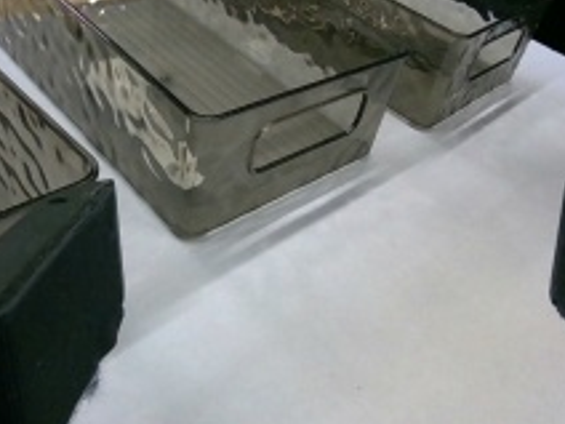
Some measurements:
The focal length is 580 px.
The spot at pixel [555, 345] sits 288 mm from the camera.
The straight-line distance between the spot at pixel [385, 401] and the spot at pixel [377, 318] is 42 mm.
The camera is separated from the spot at pixel [377, 318] by 279 mm.
Of the spot at pixel [425, 316] and the spot at pixel [427, 185], the one in front from the camera's view is the spot at pixel [425, 316].
